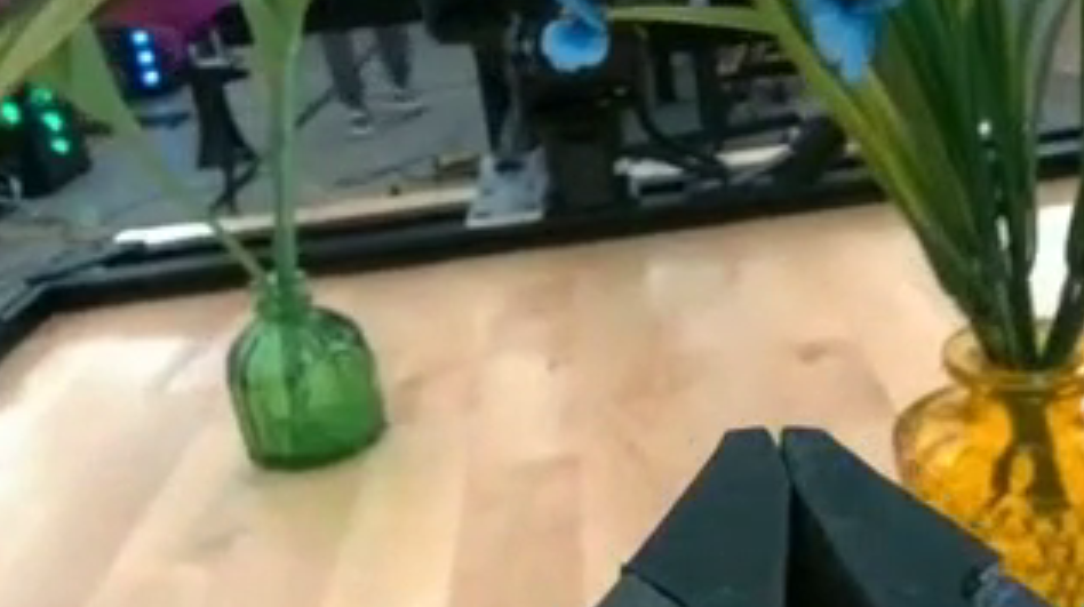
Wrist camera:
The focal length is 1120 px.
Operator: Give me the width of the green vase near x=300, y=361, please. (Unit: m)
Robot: The green vase near x=300, y=361: about 0.061 metres.
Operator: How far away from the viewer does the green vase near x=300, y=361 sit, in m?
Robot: The green vase near x=300, y=361 sits about 0.494 metres away.
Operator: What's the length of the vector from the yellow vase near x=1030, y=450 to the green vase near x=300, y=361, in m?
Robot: My estimate is 0.328 metres.
